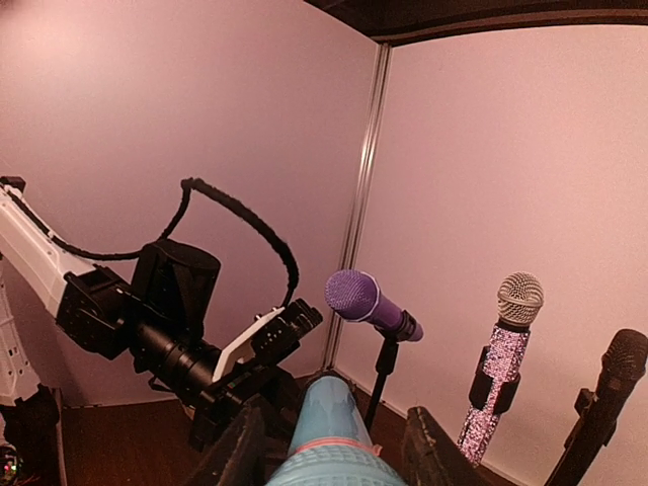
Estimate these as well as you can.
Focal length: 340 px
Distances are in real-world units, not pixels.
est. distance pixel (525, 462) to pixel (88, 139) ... 103.5cm
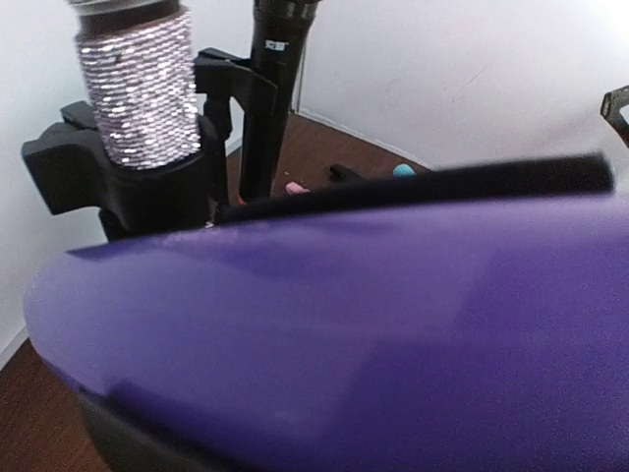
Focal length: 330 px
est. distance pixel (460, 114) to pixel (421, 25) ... 21.3cm
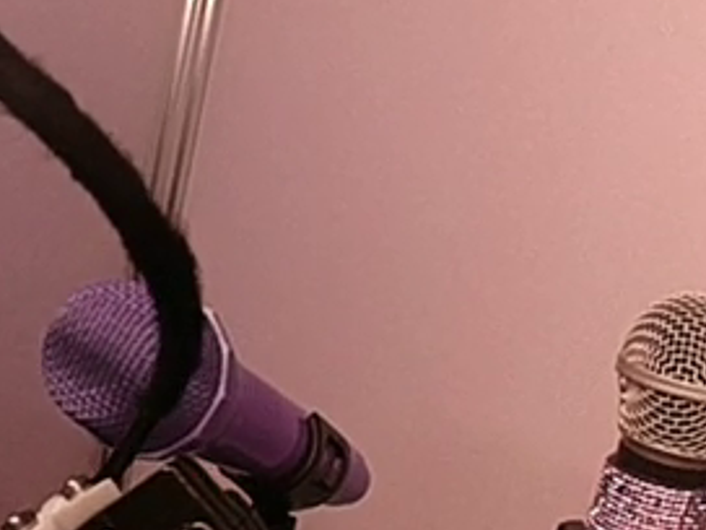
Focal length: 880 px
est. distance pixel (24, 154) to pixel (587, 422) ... 49.8cm
